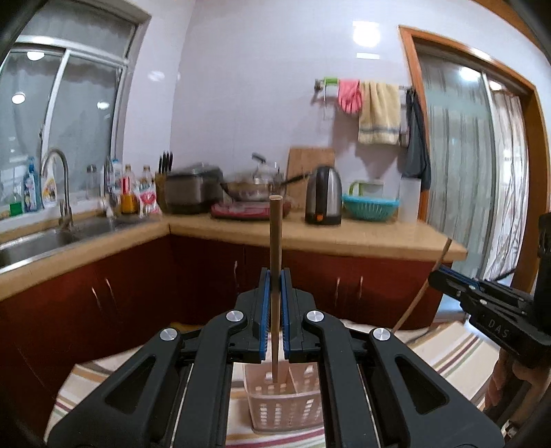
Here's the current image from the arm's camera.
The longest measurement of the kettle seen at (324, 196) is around 21.9 centimetres.
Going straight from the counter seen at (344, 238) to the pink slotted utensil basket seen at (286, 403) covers 53.6 centimetres.
